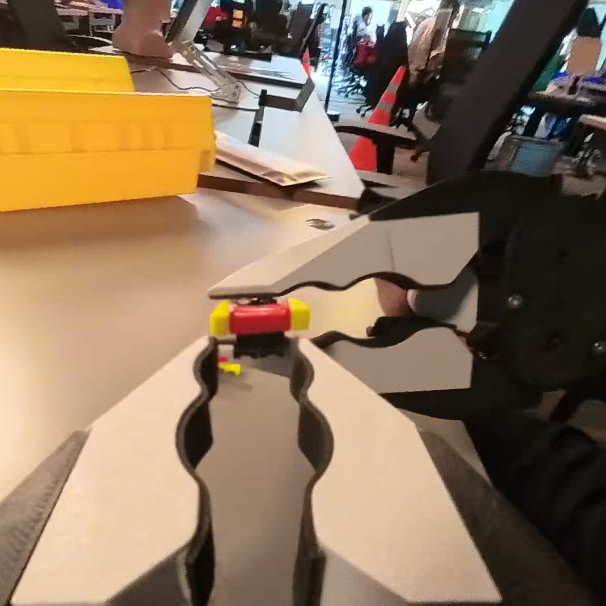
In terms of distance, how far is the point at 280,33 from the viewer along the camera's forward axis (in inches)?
145.25

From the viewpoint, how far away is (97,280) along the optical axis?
0.351 meters

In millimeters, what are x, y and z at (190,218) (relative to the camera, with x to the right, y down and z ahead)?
(-127, -87, 507)

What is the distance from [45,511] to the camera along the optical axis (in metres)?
0.067

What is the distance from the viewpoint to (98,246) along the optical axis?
0.406 m

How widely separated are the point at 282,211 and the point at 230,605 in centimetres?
48.7

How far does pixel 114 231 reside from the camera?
439 millimetres

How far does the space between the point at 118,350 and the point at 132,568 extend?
0.775 feet

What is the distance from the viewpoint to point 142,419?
0.092m

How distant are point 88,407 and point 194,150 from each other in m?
0.370

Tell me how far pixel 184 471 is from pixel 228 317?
7.0 cm

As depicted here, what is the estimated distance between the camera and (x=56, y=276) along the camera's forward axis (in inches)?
13.52

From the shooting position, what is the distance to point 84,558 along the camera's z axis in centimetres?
6.0

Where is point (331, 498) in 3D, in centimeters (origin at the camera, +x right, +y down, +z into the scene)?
(0.4, 3.4, 7.6)

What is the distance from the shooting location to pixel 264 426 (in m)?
0.242

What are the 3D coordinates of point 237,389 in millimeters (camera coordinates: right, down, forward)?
(-41, 52, 266)
